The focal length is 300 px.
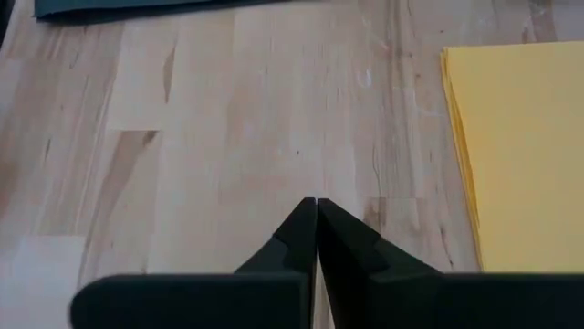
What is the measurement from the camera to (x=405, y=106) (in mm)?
201

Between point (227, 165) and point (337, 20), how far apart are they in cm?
13.6

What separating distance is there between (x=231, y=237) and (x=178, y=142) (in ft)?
0.249

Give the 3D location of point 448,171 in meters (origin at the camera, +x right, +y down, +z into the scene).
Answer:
(0.100, 0.004, 0.188)

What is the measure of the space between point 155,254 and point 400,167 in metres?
0.165

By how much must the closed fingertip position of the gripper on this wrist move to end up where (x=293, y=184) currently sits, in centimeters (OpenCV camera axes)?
(-0.9, -0.6, 8.3)

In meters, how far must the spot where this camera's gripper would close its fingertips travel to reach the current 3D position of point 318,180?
0.084

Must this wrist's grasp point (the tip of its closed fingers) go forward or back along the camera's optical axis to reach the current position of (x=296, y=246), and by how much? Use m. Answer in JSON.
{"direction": "back", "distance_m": 0.042}

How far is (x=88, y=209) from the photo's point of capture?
0.196m

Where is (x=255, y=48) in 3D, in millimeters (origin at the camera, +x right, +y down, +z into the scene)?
(-27, -87, 221)

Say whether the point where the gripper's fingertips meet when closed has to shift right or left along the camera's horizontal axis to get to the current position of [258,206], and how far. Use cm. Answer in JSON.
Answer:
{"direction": "left", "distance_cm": 3.2}

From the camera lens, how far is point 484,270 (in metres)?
0.169

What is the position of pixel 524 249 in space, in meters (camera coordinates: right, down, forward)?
(0.134, 0.049, 0.169)

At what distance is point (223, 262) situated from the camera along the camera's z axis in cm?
18.2

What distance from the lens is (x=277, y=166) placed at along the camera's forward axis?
0.644 feet

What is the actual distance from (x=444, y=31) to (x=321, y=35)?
90mm

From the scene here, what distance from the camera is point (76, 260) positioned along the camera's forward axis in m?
0.188

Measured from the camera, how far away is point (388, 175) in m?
0.190

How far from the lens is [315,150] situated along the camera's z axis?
0.198 m

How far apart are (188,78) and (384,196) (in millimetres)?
162

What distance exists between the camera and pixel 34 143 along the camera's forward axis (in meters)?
0.212

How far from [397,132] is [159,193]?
164 millimetres
